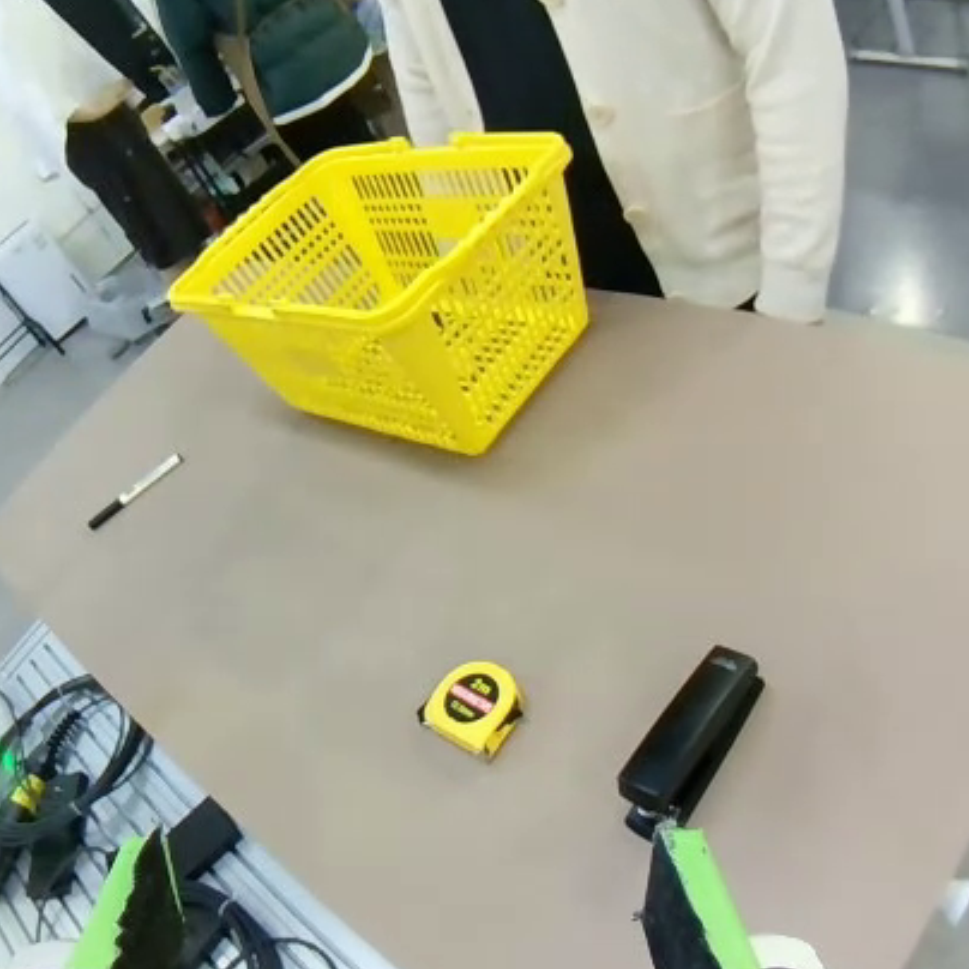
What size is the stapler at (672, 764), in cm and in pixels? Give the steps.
Actual span ≈ 12.2 cm
Endpoints: (632, 831), (741, 653)
Apparent span = sqrt((741 - 632)^2 + (831 - 653)^2) = 209 px
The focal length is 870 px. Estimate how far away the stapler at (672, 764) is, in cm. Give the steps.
Depth = focal length * actual span / apparent span = 870 * 12.2 / 209 = 50.8 cm
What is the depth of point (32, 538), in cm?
104.9
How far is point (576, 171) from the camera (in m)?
0.79
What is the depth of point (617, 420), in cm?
69.7
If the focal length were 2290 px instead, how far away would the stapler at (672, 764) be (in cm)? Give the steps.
Depth = focal length * actual span / apparent span = 2290 * 12.2 / 209 = 133.7 cm
